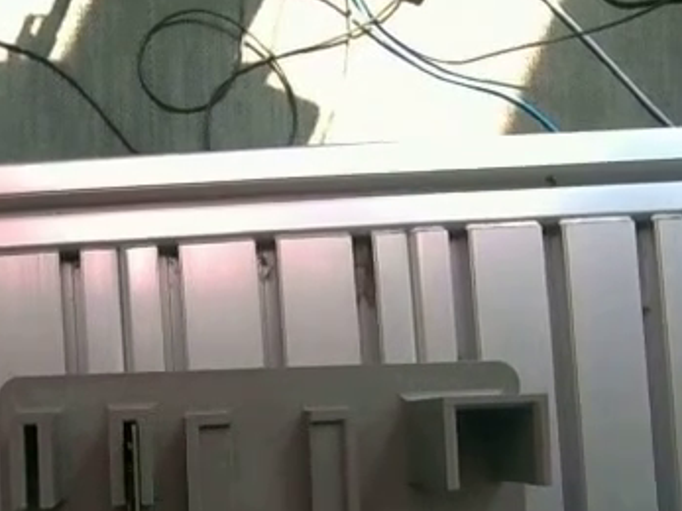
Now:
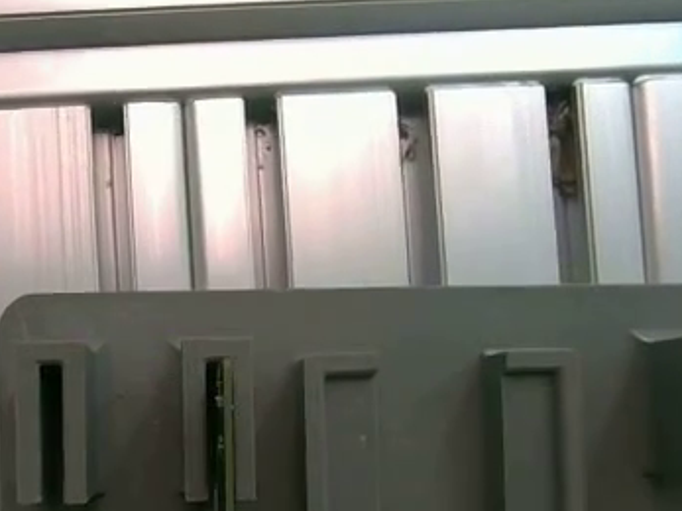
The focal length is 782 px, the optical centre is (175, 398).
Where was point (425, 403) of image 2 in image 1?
[267, 441]
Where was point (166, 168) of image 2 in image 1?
[106, 290]
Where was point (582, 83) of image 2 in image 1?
[375, 233]
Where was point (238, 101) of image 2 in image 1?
[154, 248]
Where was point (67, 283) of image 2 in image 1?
[44, 365]
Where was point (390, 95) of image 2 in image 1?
[251, 243]
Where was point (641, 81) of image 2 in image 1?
[414, 231]
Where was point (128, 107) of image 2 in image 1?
[83, 252]
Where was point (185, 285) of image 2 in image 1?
[119, 366]
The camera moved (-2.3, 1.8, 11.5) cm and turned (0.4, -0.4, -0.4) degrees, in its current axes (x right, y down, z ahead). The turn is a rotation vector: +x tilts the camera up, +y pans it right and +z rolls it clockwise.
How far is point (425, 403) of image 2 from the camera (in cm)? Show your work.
Match in image 1: (267, 441)
Lens distortion: small
Corrected for the turn = (267, 441) rotated by (-0.4, 0.4, 0.4) degrees = (272, 447)
Disparity in x = 272 - 425 = -153 px
Pixels from centre = 272 - 175 = 97 px
Depth = (focal length * move right - pixels from centre * move ahead) / disparity = (782 * (-2.3) - 97 * 11.5) / (-153) = (-1798.6 - 1115.5) / (-153) = -2914.1 / (-153) = 19.0 cm
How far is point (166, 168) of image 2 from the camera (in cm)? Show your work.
Match in image 1: (106, 290)
Lens distortion: small
Corrected for the turn = (106, 290) rotated by (-0.4, 0.4, 0.4) degrees = (112, 295)
Disparity in y = 295 - 168 = 127 px
Pixels from centre = 295 - 398 = -103 px
Depth = (focal length * move down - pixels from centre * move ahead) / disparity = (782 * 1.8 - (-103) * 11.5) / 127 = (1407.6 - (-1184.5)) / 127 = 2592.1 / 127 = 20.4 cm
